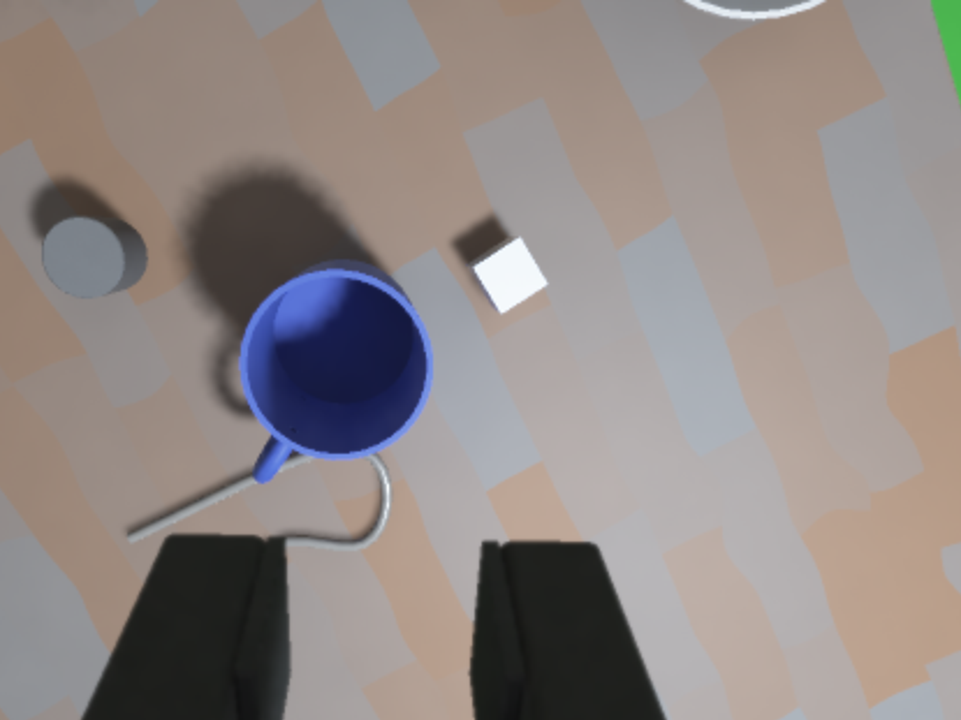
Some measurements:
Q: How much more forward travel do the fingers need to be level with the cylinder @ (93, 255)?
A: 31.6 centimetres
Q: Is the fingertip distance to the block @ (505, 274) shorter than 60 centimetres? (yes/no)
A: Yes
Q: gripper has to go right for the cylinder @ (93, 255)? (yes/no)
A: No
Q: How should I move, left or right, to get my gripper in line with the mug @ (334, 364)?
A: Left
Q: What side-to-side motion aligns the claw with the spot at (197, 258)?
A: Left: 11.1 centimetres
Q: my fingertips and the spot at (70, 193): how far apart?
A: 40.6 centimetres
